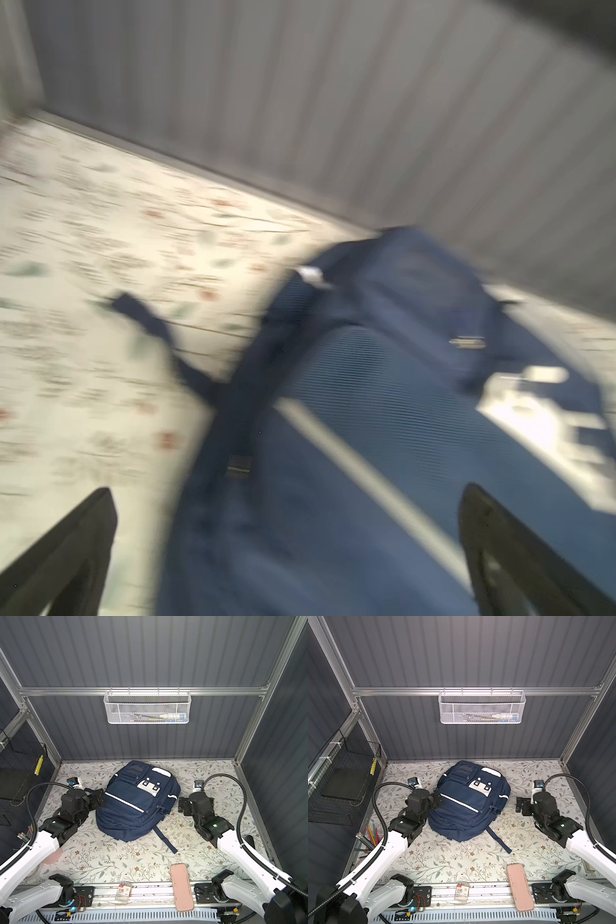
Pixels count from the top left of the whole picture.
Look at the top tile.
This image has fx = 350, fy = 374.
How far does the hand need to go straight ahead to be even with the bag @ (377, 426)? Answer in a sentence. The forward offset of the bag @ (377, 426) from the gripper's fingertips along the approach axis is 106 millimeters.
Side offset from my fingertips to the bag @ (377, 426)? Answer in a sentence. The TCP must translate sideways to align with the bag @ (377, 426), by 62 millimeters to the right.
